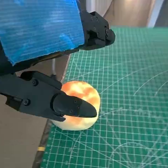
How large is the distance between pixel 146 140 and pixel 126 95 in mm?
81

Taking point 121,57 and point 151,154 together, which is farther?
point 121,57

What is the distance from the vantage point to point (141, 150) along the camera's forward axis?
0.192 metres

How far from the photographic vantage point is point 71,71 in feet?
0.965

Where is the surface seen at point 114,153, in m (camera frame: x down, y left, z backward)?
(0.099, -0.043, -0.191)

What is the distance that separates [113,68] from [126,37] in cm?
12.7

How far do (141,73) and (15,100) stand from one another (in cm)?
26.1

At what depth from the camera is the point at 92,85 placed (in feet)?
0.879

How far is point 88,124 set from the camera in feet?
0.611

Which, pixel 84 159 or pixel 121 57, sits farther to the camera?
pixel 121 57

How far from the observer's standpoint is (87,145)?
7.90 inches

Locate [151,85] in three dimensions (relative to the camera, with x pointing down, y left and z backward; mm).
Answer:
(2, -132, -263)

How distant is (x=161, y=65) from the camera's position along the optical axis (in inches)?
11.59

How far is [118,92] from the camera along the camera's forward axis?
0.256 metres

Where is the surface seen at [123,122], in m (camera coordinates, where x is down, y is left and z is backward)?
(0.062, -0.064, -0.219)

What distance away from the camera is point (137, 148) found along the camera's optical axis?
19.4cm

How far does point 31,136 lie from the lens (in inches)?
8.43

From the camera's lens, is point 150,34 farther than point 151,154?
Yes

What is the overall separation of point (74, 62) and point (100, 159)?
202 millimetres

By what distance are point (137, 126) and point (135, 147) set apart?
0.112 feet
